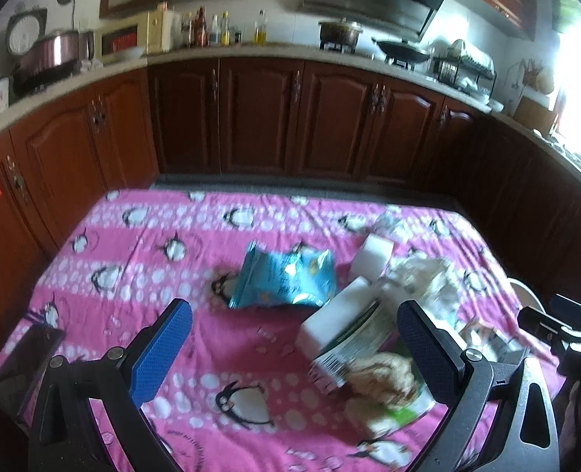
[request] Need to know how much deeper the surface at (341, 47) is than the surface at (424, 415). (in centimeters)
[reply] Approx. 91.9 centimetres.
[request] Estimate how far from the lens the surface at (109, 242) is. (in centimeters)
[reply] Approx. 32.1 centimetres.
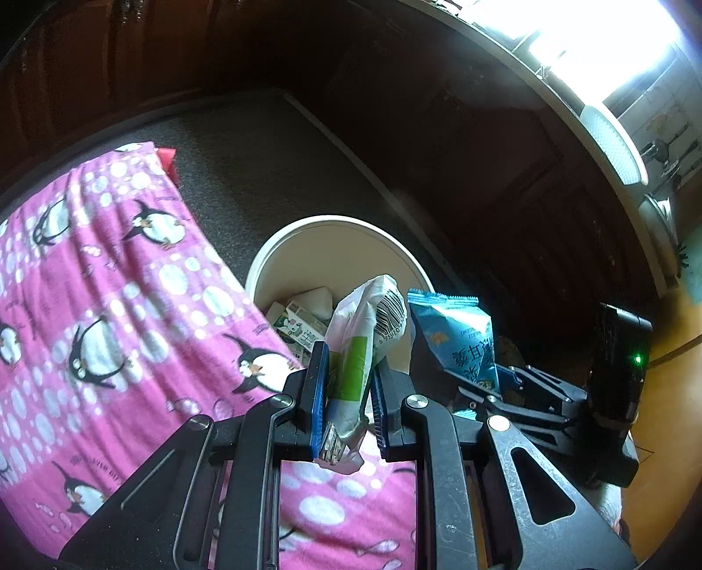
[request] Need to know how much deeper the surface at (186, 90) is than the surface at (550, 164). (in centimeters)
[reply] Approx. 19.6 centimetres.
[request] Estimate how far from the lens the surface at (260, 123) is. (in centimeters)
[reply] Approx. 104.8 centimetres.
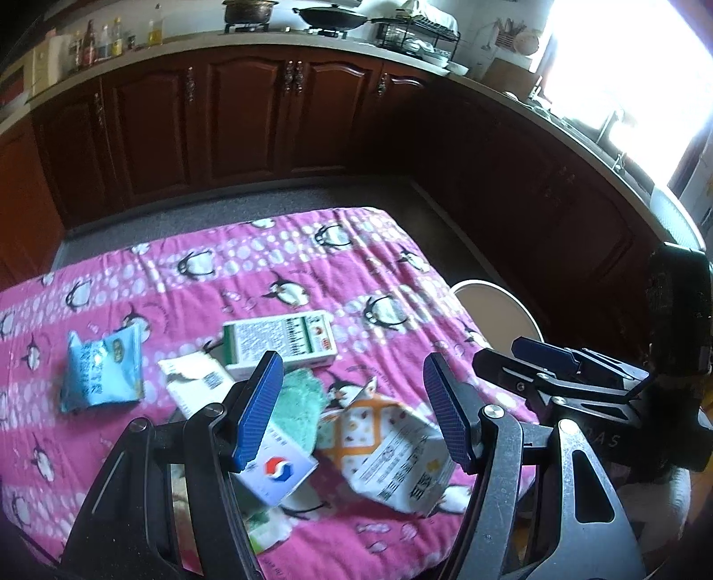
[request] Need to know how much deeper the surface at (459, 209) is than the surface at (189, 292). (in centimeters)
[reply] Approx. 107.5 centimetres.
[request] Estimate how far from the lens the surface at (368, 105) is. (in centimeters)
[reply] Approx. 111.9 centimetres.
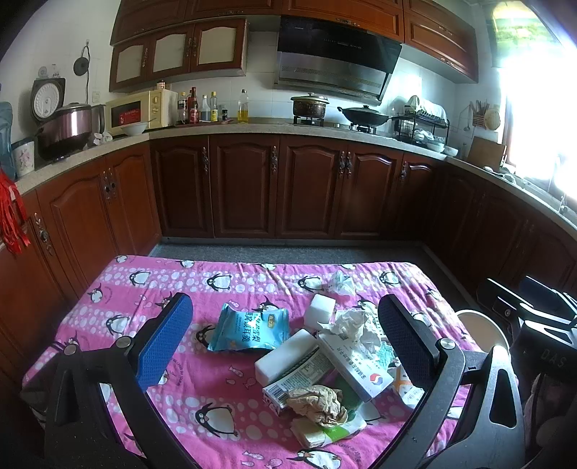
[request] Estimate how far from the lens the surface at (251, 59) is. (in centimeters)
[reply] Approx. 133.1 centimetres.
